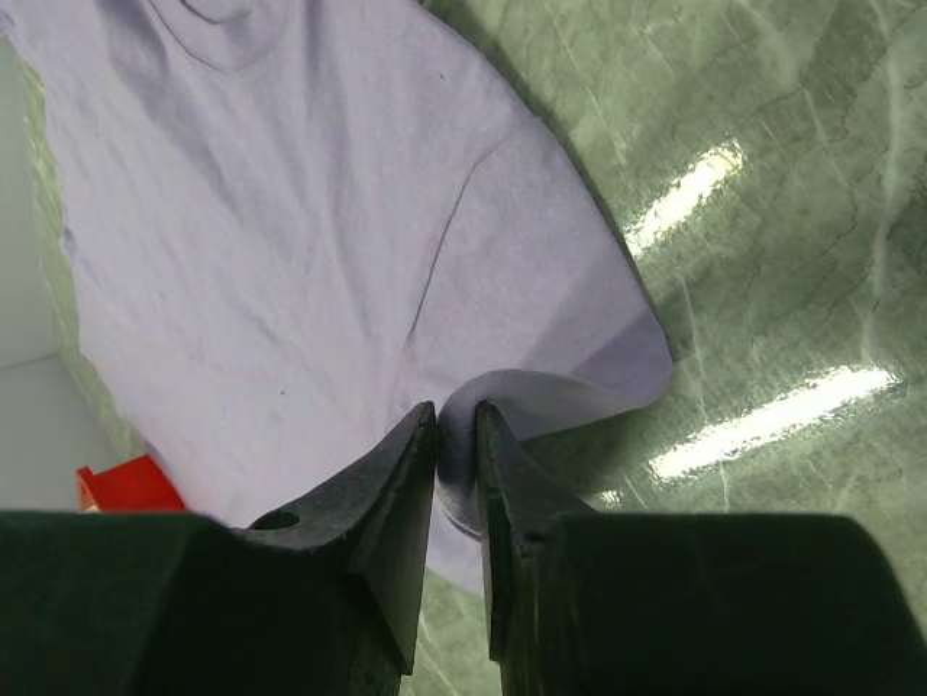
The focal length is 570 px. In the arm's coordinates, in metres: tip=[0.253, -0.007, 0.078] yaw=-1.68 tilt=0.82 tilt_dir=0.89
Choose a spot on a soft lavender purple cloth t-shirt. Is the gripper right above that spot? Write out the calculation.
Soft lavender purple cloth t-shirt: pixel (329, 231)
Spot straight below the gripper: (460, 412)
Error right in the image ≈ -0.149 m
Error up in the image ≈ 0.009 m
Image right, in the arm's axes = (cos(yaw), sin(yaw)) = (cos(-1.68), sin(-1.68)) = (-0.109, -0.994)
Image up, in the arm's axes = (-sin(yaw), cos(yaw)) = (0.994, -0.109)
Move = error right × image right + error up × image up = -0.149 × (-0.109, -0.994) + 0.009 × (0.994, -0.109) = (0.025, 0.147) m
Target = tip + move = (0.253, -0.007) + (0.025, 0.147) = (0.278, 0.140) m
Length of the move = √(0.025² + 0.147²) = 0.149 m
Lined up (within 0.02 m)? 0.149 ≥ 0.02, so no
